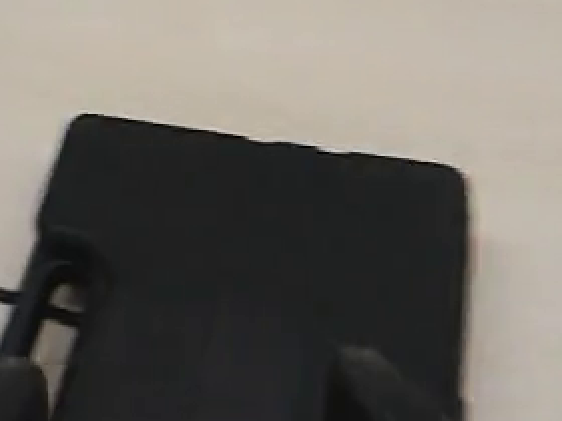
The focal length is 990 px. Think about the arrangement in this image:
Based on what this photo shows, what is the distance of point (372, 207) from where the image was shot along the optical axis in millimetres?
492

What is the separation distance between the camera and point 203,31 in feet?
2.101

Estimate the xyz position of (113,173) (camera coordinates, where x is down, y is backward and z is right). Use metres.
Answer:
(-0.019, -0.503, -0.086)

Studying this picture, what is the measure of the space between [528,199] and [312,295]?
0.166m

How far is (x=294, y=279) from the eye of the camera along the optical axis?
18.42 inches

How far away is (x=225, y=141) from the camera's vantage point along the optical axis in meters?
0.514

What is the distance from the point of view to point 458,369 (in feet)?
1.475

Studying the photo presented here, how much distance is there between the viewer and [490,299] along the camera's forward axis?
532mm

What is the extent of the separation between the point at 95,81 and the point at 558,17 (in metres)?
0.292

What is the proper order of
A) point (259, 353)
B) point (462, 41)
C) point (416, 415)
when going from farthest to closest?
point (462, 41) → point (259, 353) → point (416, 415)

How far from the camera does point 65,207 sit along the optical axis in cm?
49.2

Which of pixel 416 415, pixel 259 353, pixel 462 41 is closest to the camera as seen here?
pixel 416 415

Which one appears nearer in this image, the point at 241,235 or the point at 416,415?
the point at 416,415

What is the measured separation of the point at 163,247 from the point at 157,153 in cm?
5.8

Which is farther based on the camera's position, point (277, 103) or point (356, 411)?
point (277, 103)

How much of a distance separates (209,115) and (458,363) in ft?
0.751

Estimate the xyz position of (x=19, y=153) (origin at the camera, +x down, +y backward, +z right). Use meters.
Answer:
(-0.035, -0.582, -0.157)

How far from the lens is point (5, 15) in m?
0.649

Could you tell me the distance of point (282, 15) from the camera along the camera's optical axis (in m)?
0.649

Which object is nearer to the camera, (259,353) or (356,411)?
(356,411)

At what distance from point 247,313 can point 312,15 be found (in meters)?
0.261

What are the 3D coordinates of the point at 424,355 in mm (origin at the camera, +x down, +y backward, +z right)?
(64, -448, 62)

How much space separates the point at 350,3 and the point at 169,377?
0.315m
